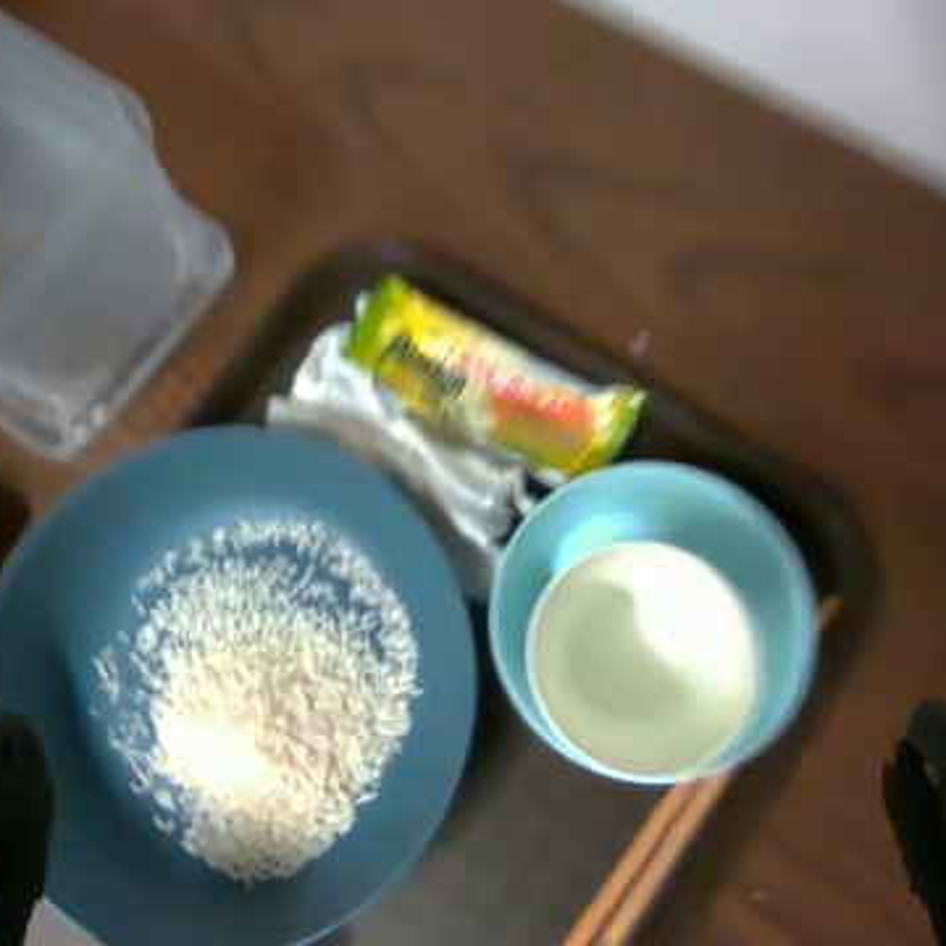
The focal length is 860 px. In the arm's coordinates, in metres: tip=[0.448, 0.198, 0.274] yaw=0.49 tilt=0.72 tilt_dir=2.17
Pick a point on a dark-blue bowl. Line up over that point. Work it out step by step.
Dark-blue bowl: at (45, 610)
Spot straight below the gripper: (516, 734)
Offset right in the picture: about -0.199 m
Offset up in the picture: about 0.048 m
Picture right, in the arm's axes = (cos(yaw), sin(yaw)) = (cos(0.49), sin(0.49)) = (0.882, 0.471)
Picture up, in the arm's axes = (-sin(yaw), cos(yaw)) = (-0.471, 0.882)
Move = offset right * picture right + offset up * picture up = -0.199 * (0.882, 0.471) + 0.048 * (-0.471, 0.882) = (-0.198, -0.051) m
Goal = tip + move = (0.448, 0.198) + (-0.198, -0.051) = (0.250, 0.147) m
Length of the move = sqrt((-0.198)^2 + (-0.051)^2) = 0.204 m
Lined up before the move (within 0.02 m)? 0.204 >= 0.02, so no
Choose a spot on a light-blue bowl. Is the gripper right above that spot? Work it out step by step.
Light-blue bowl: at (771, 579)
Spot straight below the gripper: (516, 734)
Offset right in the picture: about 0.098 m
Offset up in the picture: about 0.059 m
Picture right, in the arm's axes = (cos(yaw), sin(yaw)) = (cos(0.49), sin(0.49)) = (0.882, 0.471)
Picture up, in the arm's axes = (-sin(yaw), cos(yaw)) = (-0.471, 0.882)
Move = offset right * picture right + offset up * picture up = 0.098 * (0.882, 0.471) + 0.059 * (-0.471, 0.882) = (0.059, 0.098) m
Goal = tip + move = (0.448, 0.198) + (0.059, 0.098) = (0.507, 0.296) m
Length of the move = sqrt(0.059^2 + 0.098^2) = 0.114 m
Lined up (within 0.02 m)? 0.114 >= 0.02, so no
